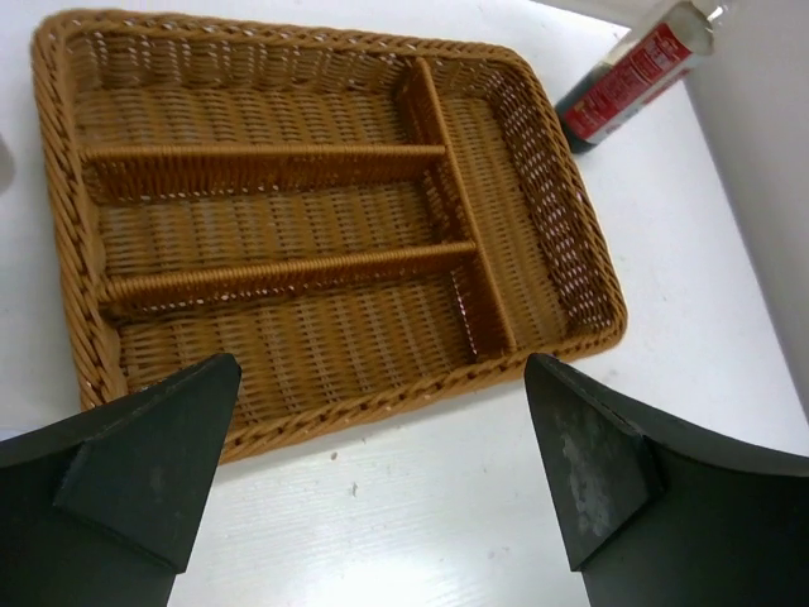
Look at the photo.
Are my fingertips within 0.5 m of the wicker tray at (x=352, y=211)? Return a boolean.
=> True
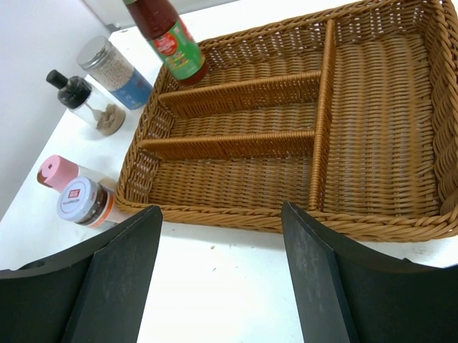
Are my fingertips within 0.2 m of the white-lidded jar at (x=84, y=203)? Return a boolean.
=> False
